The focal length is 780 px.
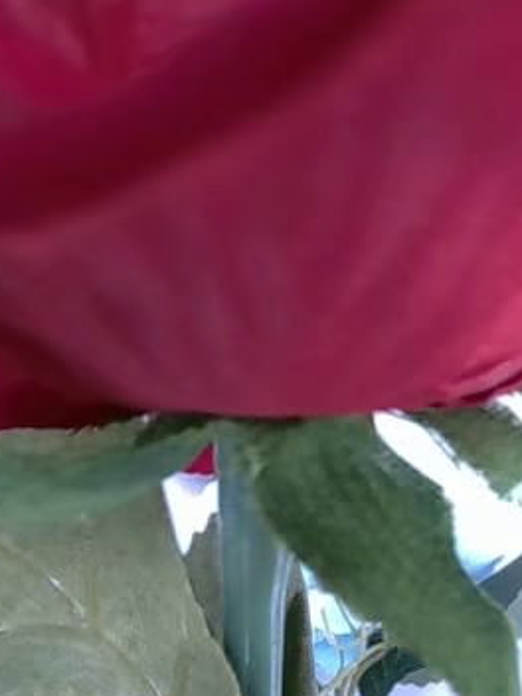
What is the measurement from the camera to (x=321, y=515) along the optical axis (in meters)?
0.076

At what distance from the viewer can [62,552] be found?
0.245ft

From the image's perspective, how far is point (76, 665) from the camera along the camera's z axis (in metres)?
0.075

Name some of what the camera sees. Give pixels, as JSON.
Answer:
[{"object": "red flower", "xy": [289, 101]}]

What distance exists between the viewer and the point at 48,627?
75mm

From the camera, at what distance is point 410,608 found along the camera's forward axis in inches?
2.96

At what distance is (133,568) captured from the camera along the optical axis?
7.7 centimetres

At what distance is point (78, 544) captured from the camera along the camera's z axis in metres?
0.075

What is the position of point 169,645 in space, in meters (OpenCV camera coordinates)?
(-0.009, 0.031, 0.079)

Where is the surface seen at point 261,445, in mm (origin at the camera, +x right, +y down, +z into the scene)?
(0, 10, 77)

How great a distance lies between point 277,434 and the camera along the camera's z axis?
0.253ft
